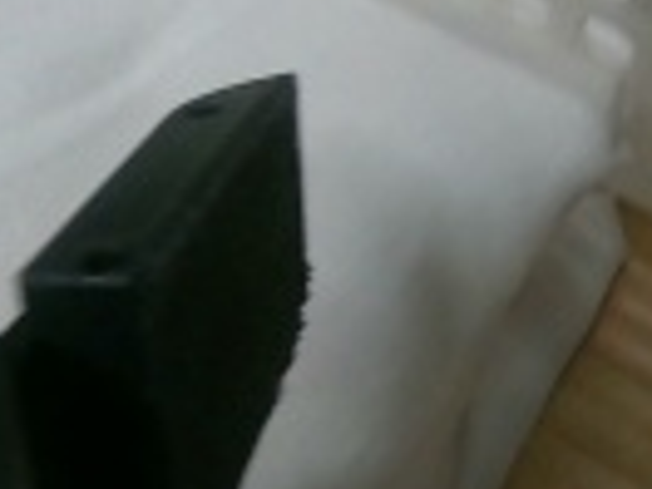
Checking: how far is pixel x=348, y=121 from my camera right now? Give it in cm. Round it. About 15 centimetres.
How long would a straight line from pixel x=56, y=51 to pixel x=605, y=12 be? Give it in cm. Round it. About 9 centimetres apart.
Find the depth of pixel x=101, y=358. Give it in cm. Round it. Depth: 7 centimetres.
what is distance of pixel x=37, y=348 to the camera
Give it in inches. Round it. Around 3 inches.
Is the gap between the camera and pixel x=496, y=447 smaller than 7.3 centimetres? no
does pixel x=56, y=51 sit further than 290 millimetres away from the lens no
